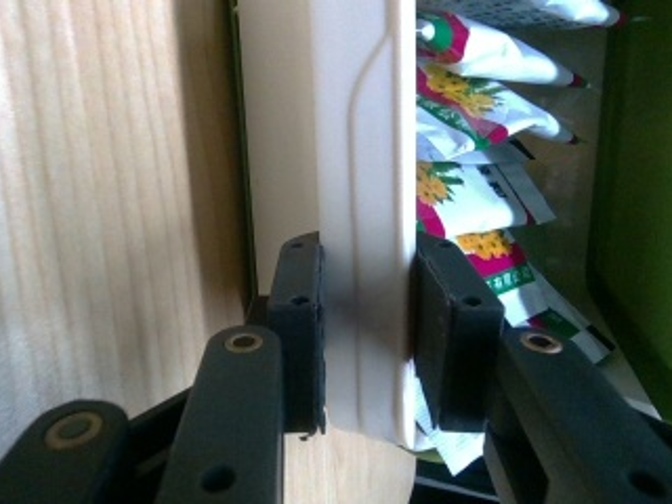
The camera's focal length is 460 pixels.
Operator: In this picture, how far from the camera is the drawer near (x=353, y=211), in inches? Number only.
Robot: 3.5
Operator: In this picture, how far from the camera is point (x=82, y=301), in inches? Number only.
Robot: 3.6
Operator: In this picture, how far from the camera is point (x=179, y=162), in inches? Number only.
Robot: 4.7
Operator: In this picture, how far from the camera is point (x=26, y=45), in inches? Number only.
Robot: 3.1
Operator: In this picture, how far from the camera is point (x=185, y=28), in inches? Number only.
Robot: 4.6
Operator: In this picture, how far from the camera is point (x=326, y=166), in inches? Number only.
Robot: 3.5
